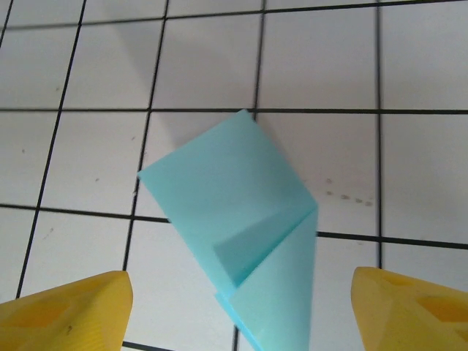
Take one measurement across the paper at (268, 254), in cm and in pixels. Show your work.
Physical size ≈ 15.4 cm
Edge pixels: (195, 139), (310, 319)
Size in the image = √((310 - 195)² + (319 - 139)²) = 214 px
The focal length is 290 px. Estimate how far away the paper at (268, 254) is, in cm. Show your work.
Depth = focal length · physical size / size in the image = 290 · 15.4 / 214 = 20.9 cm
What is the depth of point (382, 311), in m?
0.075
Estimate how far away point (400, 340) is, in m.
0.067
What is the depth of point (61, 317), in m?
0.064
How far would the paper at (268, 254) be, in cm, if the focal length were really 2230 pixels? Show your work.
Depth = focal length · physical size / size in the image = 2230 · 15.4 / 214 = 160.5 cm
